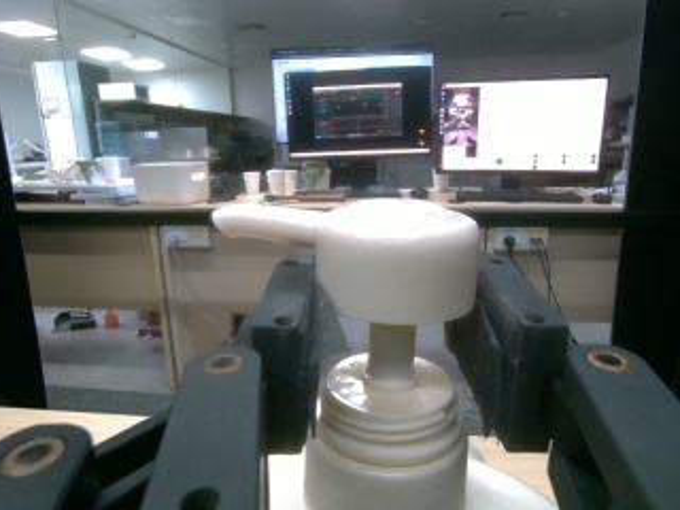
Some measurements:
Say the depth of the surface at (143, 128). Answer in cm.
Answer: 497.4 centimeters
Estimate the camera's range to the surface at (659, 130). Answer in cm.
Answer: 104.8 centimeters
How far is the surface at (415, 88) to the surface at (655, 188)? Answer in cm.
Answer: 100.4 centimeters
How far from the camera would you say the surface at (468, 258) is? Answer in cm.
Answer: 8.3 centimeters
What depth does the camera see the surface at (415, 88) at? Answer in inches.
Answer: 71.7 inches
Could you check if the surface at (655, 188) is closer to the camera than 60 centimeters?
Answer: no
